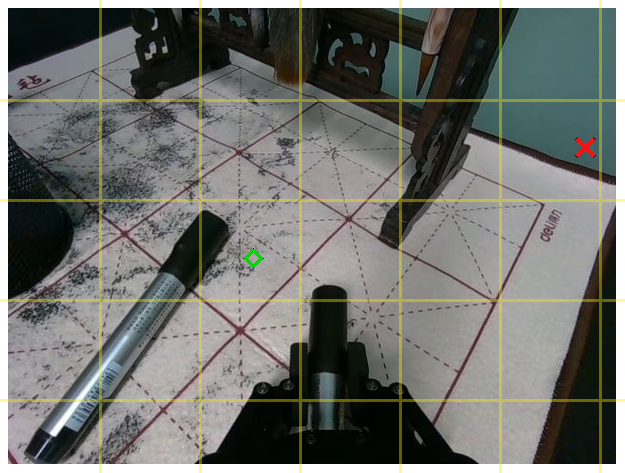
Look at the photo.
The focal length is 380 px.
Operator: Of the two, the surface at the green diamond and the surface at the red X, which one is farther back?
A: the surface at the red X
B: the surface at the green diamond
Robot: A
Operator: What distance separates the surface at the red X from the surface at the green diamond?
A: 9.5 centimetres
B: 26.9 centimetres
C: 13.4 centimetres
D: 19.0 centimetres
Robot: B
